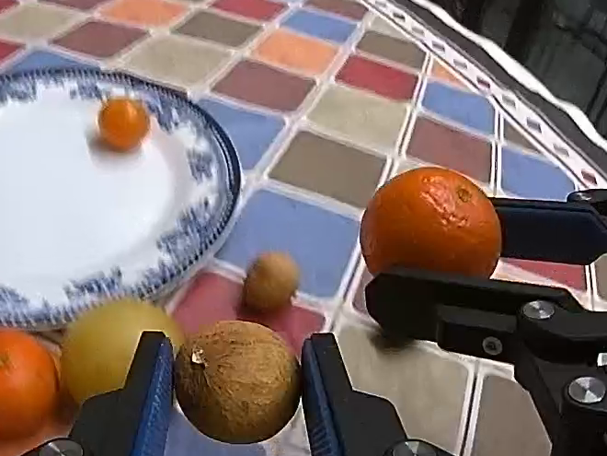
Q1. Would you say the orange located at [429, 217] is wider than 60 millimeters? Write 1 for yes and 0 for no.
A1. 0

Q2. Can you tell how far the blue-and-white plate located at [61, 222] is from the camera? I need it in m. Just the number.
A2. 0.287

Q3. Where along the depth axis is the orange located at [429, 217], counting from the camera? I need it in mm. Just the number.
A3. 138

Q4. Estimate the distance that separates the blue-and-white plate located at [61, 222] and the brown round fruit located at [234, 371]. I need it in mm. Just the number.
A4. 202

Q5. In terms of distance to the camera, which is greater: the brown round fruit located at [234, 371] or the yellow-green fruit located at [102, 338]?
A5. yellow-green fruit

